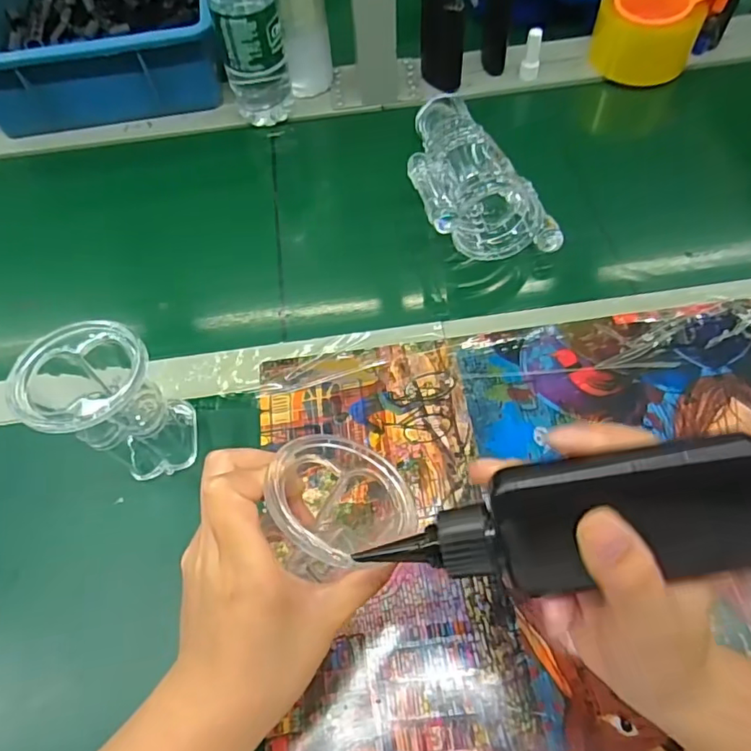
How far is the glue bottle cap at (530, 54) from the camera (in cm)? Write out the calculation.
Endpoints: (538, 27), (526, 82)
Real span: about 6.1 cm
Apparent span = sqrt((538 - 526)^2 + (82 - 27)^2) = 56 px
Focal length: about 550 px
Distance from the camera = focal length * real span / apparent span = 550 * 6.1 / 56 = 59.9 cm
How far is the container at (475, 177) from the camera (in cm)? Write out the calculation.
Endpoints: (429, 100), (554, 252)
Real span: about 18.0 cm
Apparent span = sqrt((554 - 429)^2 + (252 - 100)^2) = 197 px
Distance from the camera = focal length * real span / apparent span = 550 * 18.0 / 197 = 50.3 cm
